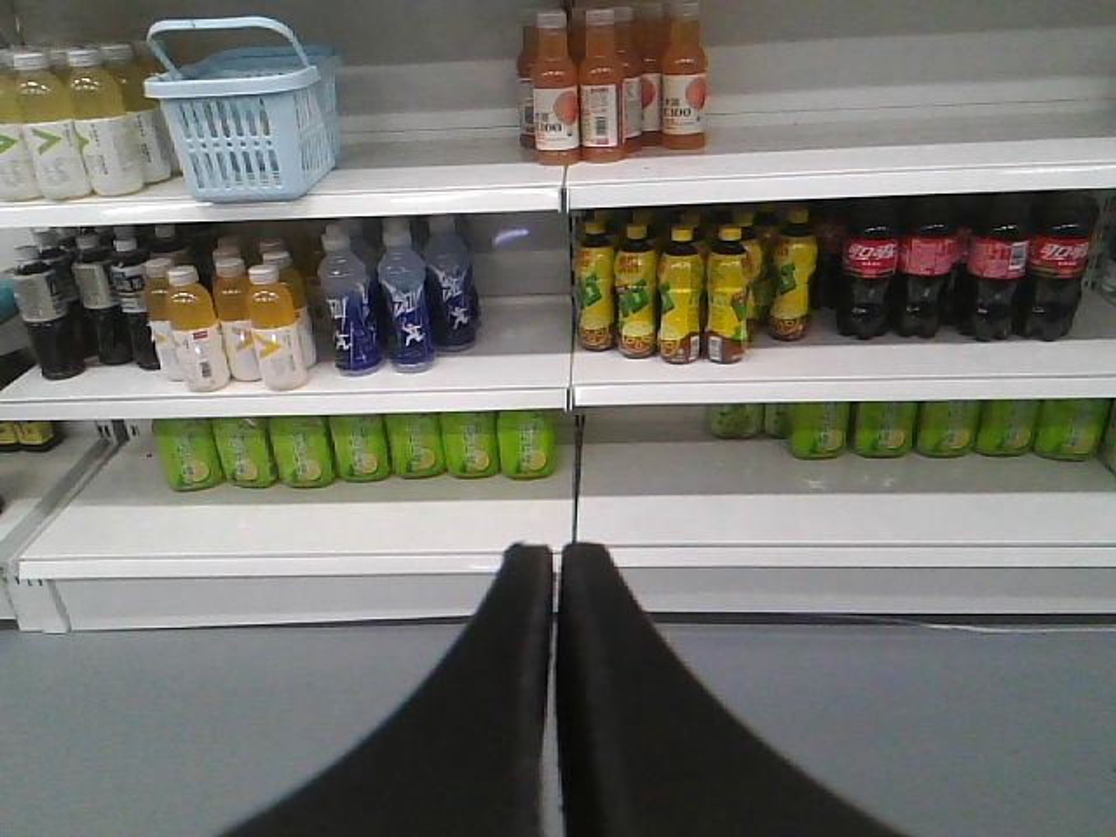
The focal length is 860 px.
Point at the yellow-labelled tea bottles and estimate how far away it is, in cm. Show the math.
Pixel: (689, 288)
Opposite edges: (680, 225), (680, 363)
Size in the image = 363 - 225 = 138 px
True size ≈ 20.7 cm
Distance from the camera = focal length × true size / size in the image = 860 × 20.7 / 138 = 129.0 cm
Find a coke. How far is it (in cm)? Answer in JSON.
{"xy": [996, 262], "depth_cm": 127.4}
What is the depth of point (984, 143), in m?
1.20
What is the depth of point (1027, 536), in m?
1.32
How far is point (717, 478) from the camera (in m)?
1.49
